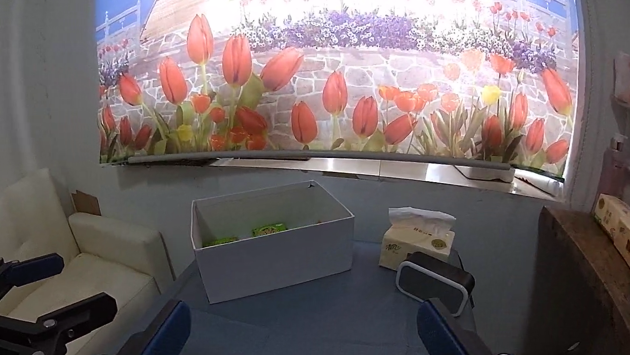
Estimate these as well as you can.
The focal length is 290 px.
Is the width of the white box near x=315, y=246 above 5 in? Write 1 for yes and 0 for no. 1
What's the depth of the white box near x=315, y=246 in this frame? Roughly is fine. approximately 20 in
What depth does the camera see the cream tissue pack at? Roughly is fine. approximately 20 in
